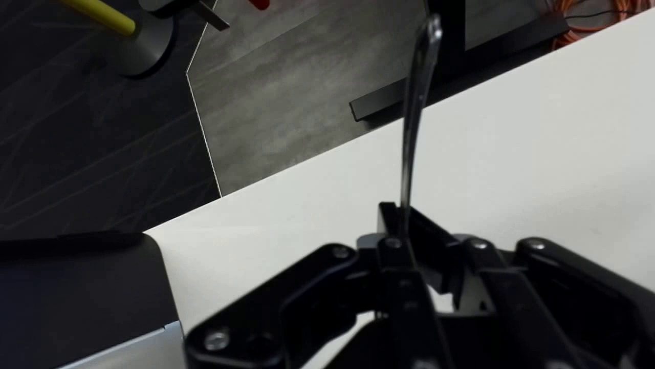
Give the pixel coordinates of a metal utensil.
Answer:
(417,92)

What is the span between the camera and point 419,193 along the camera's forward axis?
0.818 ft

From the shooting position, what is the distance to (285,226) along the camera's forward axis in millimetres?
279

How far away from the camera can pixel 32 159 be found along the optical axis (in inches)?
68.67

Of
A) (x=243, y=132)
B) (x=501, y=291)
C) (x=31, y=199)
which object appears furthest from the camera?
(x=31, y=199)

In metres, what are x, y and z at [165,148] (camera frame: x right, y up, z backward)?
(-0.646, 0.147, -1.474)

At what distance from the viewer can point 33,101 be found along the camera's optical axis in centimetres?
176.5

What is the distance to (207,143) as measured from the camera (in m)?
1.407

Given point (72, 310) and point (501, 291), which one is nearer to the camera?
point (501, 291)

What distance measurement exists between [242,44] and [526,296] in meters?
1.442

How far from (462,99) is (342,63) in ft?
3.448

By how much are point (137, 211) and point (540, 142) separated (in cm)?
157.1

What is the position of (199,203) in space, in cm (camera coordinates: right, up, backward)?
(-49.2, -6.4, -141.2)

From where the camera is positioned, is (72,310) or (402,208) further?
(72,310)

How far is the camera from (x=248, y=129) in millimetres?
1349

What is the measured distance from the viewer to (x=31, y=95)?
1.771 m

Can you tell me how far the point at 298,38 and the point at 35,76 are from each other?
1363mm

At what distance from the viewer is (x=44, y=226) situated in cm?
169.0
